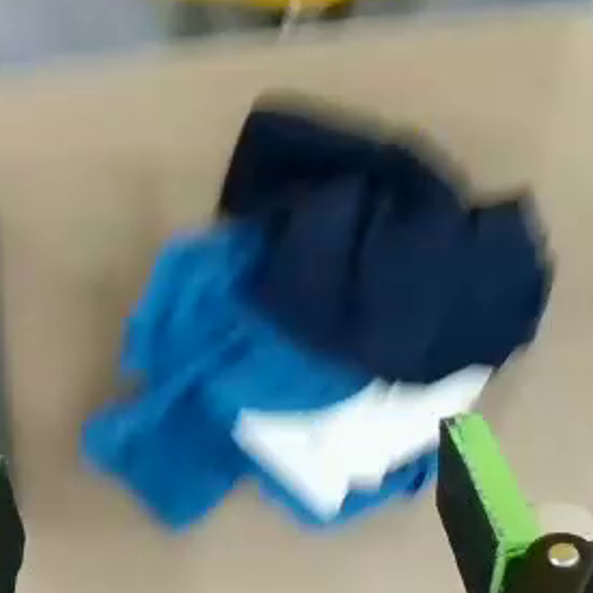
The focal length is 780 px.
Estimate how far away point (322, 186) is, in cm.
50.2
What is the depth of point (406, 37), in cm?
62.1
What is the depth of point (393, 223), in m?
0.48
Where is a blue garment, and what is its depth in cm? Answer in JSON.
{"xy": [205, 359], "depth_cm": 48.4}
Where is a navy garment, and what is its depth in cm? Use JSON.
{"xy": [406, 283], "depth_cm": 46.7}
